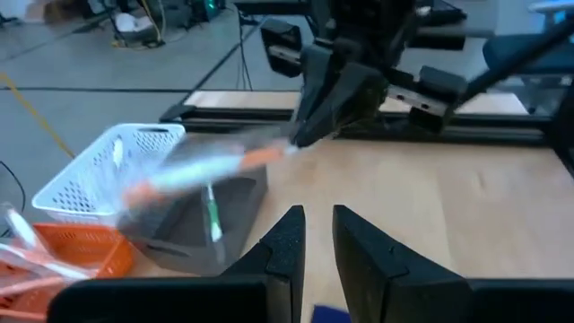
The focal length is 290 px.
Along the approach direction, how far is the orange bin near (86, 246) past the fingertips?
Roughly 23.5 centimetres.

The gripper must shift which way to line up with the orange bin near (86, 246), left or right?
Left.

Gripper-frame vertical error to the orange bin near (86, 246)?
Down 18.5 centimetres.

